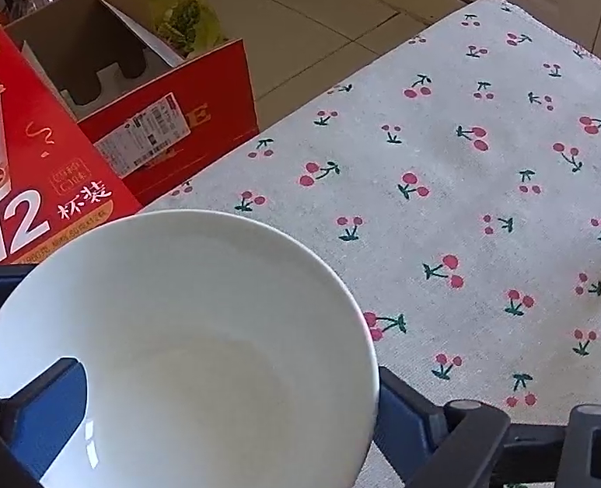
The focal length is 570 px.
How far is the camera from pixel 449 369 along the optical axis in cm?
19.8

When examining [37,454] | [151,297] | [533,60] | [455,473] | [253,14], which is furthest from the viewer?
[253,14]

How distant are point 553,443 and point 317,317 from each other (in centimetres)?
7.7

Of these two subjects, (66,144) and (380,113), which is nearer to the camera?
(380,113)

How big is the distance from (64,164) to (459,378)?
233 millimetres

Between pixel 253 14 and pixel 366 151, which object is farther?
pixel 253 14

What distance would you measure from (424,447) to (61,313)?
10.7cm

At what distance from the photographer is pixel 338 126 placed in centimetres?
26.6

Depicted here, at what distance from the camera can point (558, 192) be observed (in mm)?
239

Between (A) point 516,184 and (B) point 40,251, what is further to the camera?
(B) point 40,251

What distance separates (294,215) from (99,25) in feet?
2.378

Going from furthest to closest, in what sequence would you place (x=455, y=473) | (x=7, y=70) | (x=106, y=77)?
(x=106, y=77) > (x=7, y=70) > (x=455, y=473)

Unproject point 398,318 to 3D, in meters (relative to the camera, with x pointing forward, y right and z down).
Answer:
(0.210, 0.036, 0.027)

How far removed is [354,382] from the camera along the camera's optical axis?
5.25 inches

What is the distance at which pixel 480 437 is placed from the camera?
8.5 cm

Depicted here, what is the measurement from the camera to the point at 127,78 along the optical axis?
904mm

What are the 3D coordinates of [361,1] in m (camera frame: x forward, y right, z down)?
(1.304, 0.158, -0.579)

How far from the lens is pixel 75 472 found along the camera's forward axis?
14.4 cm

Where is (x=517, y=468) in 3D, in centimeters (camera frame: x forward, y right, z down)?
(8.3, 3.6, 3.5)

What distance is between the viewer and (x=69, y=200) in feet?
0.934

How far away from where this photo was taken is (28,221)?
279mm

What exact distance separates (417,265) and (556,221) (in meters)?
0.067

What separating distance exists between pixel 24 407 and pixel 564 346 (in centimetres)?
18.2
